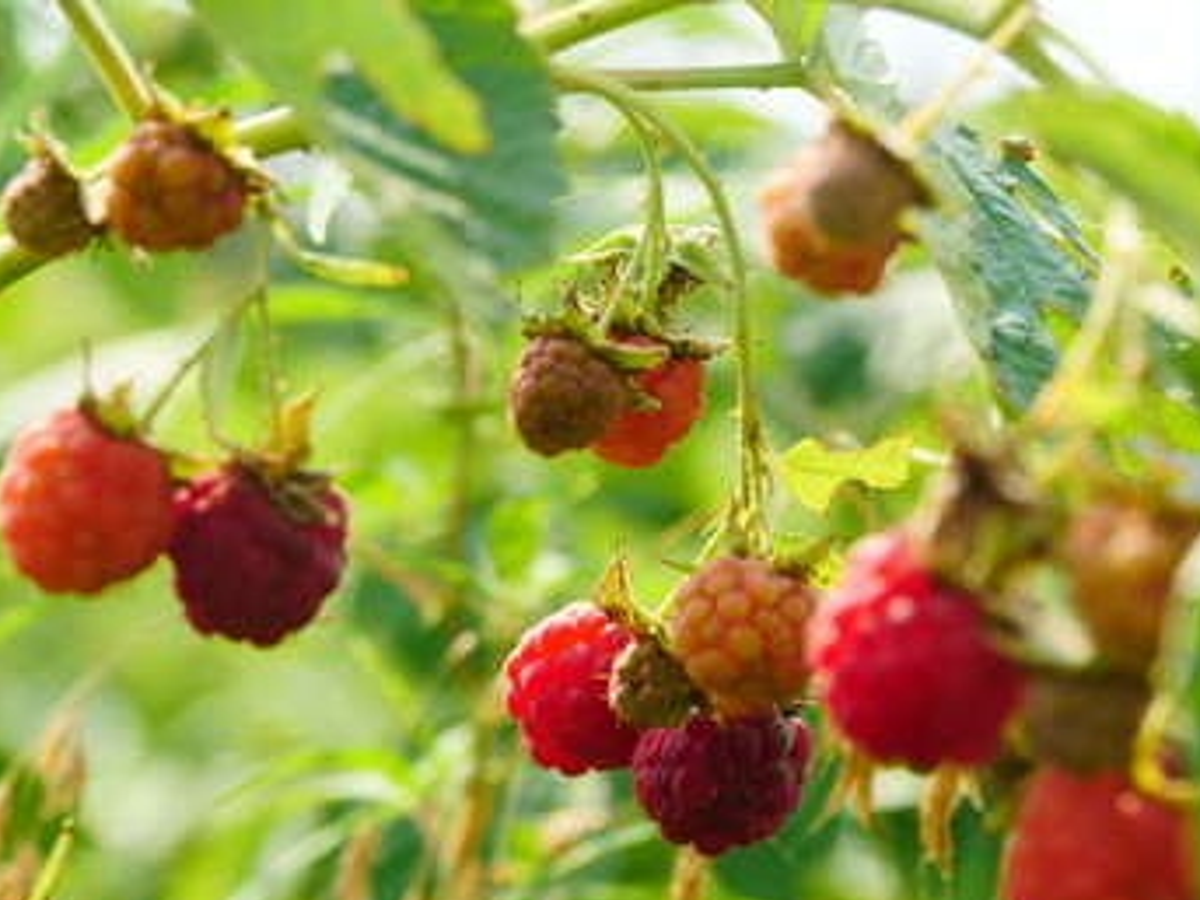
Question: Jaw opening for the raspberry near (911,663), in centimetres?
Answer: About 2.0 centimetres, judging by the image.

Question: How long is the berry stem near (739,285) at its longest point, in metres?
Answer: It comes to about 0.052 metres.

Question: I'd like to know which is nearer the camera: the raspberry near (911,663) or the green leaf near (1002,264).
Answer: The raspberry, it seems.

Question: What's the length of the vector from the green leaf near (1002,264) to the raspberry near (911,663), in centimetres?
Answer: Roughly 8.0 centimetres.

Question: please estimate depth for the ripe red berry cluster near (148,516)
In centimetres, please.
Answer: Somewhere near 29.6 centimetres.

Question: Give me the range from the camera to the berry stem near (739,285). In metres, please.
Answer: I'd estimate 0.316 metres.

